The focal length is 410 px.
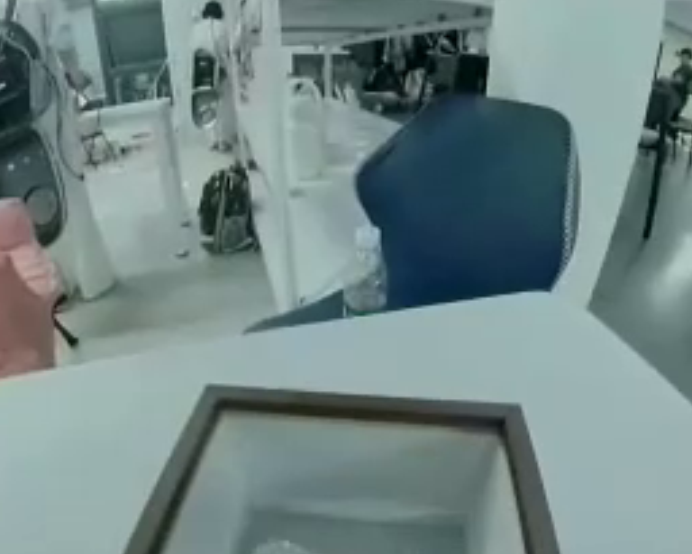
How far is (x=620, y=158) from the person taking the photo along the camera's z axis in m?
0.77

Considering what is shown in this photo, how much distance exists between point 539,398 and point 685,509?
0.12 metres

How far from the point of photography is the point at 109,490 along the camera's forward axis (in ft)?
0.68

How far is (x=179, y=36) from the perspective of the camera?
182.33 inches

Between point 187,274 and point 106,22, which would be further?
point 106,22

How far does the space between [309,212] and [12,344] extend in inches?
32.70

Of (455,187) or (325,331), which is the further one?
(455,187)

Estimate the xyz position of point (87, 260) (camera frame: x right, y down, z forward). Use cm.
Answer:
(-121.7, -11.6, 178.5)

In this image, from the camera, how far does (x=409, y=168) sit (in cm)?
76.5

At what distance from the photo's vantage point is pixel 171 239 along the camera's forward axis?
2.38 metres

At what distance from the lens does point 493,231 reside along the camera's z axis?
64.3 centimetres

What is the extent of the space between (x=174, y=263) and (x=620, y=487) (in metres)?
2.19

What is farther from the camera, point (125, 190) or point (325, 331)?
point (125, 190)

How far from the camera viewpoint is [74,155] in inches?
64.72

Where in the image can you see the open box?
[341, 406]

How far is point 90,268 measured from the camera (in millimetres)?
1806

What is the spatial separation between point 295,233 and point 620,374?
86.8 centimetres

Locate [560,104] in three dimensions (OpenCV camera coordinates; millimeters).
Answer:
(408, -348, 737)
